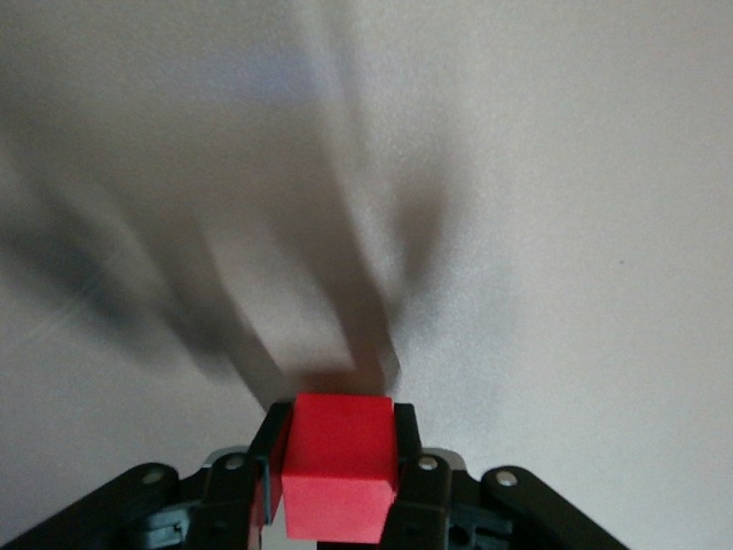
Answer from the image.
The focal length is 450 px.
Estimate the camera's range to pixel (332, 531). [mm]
132
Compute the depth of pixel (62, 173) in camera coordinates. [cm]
11.6
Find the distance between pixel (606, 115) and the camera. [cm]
11.7
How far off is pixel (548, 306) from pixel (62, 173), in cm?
14.9
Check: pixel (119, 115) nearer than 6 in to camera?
Yes.
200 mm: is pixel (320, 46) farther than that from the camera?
No.
